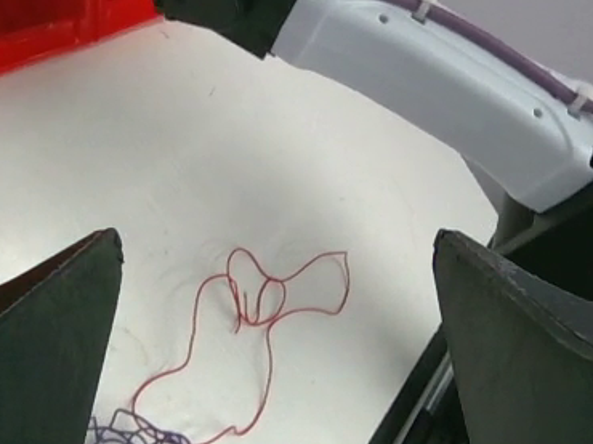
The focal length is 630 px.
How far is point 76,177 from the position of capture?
0.48 m

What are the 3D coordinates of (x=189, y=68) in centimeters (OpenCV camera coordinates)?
(-9.8, -14.1, 56.6)

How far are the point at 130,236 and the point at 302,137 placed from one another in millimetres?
220

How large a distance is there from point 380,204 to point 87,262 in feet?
1.90

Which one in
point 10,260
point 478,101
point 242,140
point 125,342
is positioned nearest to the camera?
point 478,101

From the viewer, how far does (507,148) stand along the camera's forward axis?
33.6cm

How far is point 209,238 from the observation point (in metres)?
0.54

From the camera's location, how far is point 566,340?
84mm

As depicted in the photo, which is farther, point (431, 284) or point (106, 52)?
point (431, 284)

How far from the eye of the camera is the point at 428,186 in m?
0.75

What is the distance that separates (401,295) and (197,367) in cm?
25.6

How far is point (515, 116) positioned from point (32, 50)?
329mm

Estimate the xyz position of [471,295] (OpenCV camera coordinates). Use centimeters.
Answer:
(3.4, 1.4, 12.4)

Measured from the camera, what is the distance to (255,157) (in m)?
0.59

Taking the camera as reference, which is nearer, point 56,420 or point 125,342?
point 56,420

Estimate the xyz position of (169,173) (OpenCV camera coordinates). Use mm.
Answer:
(-108, -41, 529)

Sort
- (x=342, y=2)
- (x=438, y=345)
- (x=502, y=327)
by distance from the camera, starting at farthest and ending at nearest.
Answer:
(x=438, y=345)
(x=342, y=2)
(x=502, y=327)

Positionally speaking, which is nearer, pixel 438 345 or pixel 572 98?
pixel 572 98

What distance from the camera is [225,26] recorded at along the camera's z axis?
1.035 feet

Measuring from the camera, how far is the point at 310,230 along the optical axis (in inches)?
24.20

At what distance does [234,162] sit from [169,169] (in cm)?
6.9

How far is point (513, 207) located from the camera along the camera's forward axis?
0.39 metres

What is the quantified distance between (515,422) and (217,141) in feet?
1.60
